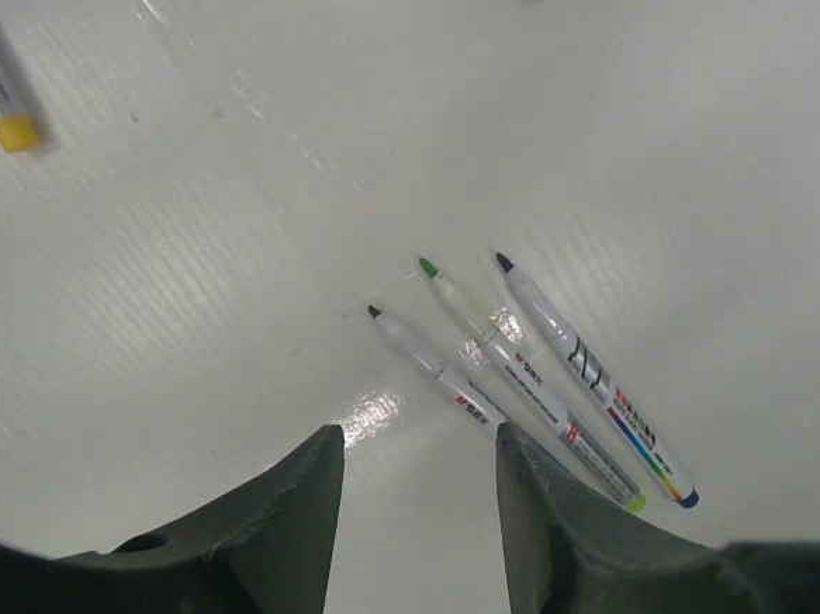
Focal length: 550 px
The gap between the jaw tips and the yellow cap at column 16, row 134 is about 13.8 cm.
